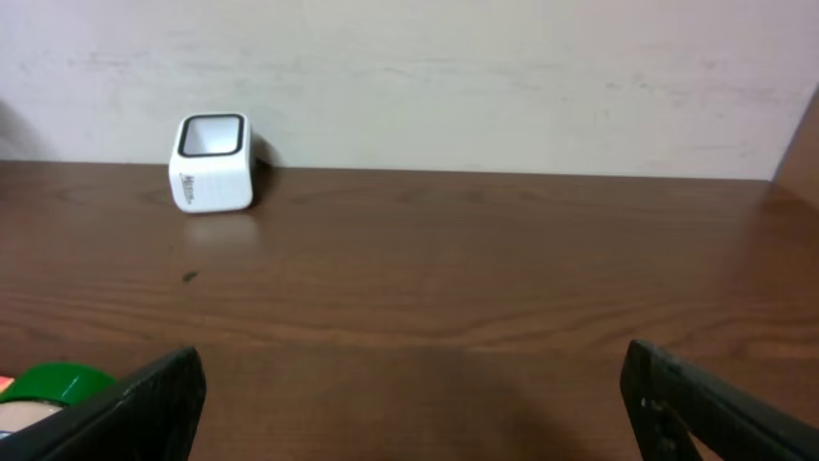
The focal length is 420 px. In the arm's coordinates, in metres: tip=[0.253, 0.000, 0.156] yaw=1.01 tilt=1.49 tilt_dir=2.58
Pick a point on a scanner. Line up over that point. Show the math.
Scanner: at (214, 163)
Going straight down, the gripper lands: below the image
Gap right in the image ≈ -0.218 m
Gap up in the image ≈ 0.378 m
Image right, in the arm's axes = (cos(yaw), sin(yaw)) = (cos(1.01), sin(1.01)) = (0.532, 0.847)
Image up, in the arm's axes = (-sin(yaw), cos(yaw)) = (-0.847, 0.532)
Move = gap right × image right + gap up × image up = -0.218 × (0.532, 0.847) + 0.378 × (-0.847, 0.532) = (-0.436, 0.016) m
Goal = tip + move = (0.253, 0.000) + (-0.436, 0.016) = (-0.183, 0.016) m
Length of the move = √((-0.436)² + 0.016²) = 0.436 m
Lined up before the move (within 0.02 m)? 0.436 ≥ 0.02, so no
